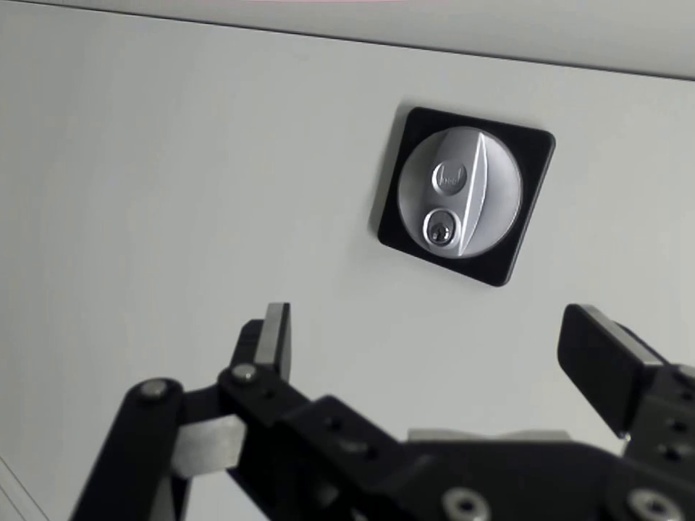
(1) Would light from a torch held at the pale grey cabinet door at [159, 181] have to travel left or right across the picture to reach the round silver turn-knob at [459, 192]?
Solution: right
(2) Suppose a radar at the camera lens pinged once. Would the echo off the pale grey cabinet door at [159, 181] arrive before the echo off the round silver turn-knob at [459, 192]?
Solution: no
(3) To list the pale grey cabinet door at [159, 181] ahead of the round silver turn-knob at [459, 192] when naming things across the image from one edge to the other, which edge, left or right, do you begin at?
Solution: left
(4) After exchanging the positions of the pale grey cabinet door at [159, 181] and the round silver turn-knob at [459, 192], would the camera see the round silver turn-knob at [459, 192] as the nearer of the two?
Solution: no
